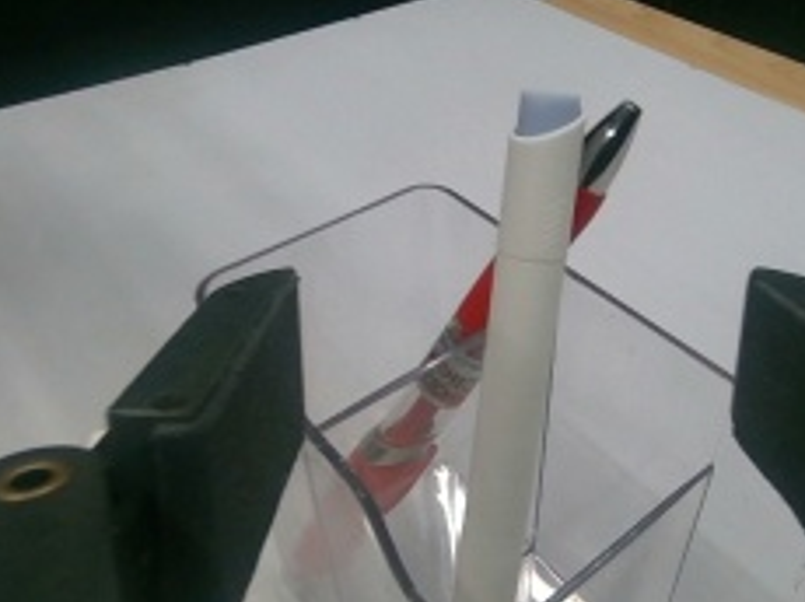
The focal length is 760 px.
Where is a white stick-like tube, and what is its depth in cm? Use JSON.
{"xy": [540, 176], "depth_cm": 12.7}
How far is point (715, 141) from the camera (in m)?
0.399
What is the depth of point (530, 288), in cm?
13.2
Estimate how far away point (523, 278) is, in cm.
13.2
